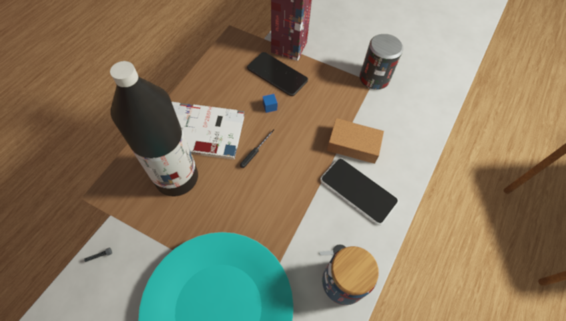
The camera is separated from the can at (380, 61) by 787 mm.
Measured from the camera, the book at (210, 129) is 790 mm away.
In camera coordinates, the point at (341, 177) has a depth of 748 mm.
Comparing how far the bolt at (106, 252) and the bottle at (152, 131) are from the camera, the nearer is the bottle.
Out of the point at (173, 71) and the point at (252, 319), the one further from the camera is the point at (173, 71).
